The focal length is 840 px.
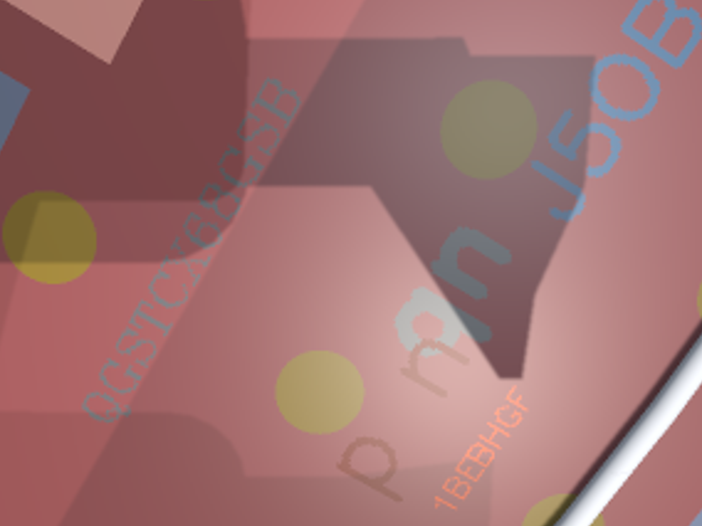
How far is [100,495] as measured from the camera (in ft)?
0.538

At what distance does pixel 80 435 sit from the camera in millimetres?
161

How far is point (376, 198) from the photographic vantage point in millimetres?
155

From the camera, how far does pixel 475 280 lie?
158mm

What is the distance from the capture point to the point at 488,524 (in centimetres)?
16.8

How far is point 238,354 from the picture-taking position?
0.522 ft
